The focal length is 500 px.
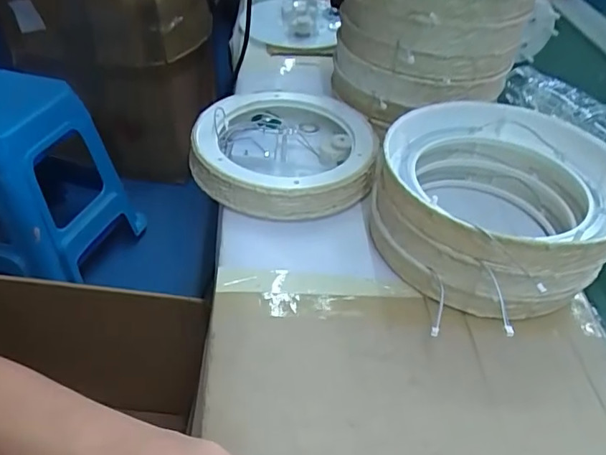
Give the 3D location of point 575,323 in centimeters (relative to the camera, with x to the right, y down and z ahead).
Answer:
(23.6, 8.3, 45.0)

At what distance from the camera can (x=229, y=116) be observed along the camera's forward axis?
0.600 meters

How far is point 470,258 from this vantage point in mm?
403

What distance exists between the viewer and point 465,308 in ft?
1.470

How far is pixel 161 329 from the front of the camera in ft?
2.875

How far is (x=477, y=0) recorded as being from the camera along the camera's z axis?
48.2 centimetres

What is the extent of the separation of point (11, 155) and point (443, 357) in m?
1.097

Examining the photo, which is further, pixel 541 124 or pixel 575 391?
pixel 541 124

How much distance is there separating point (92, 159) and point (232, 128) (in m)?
1.099

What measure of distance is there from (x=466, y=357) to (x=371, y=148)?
9.76 inches

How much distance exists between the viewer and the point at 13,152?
112.5cm

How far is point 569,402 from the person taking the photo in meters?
0.386

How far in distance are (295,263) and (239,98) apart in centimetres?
22.6

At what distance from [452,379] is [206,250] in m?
1.245

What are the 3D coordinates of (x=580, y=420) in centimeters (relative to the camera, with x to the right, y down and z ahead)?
(20.1, 14.0, 37.7)

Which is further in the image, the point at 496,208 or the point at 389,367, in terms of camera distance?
the point at 496,208

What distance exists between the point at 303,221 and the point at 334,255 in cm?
4.8

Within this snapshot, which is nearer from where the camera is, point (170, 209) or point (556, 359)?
point (556, 359)

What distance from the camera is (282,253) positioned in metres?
0.532

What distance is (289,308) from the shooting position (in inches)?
17.28

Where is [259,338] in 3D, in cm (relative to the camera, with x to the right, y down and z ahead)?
(-3.6, 9.2, 41.8)

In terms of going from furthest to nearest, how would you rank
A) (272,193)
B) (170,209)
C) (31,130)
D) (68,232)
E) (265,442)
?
(170,209) → (68,232) → (31,130) → (272,193) → (265,442)

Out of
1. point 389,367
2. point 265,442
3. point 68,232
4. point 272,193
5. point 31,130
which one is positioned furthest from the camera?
point 68,232
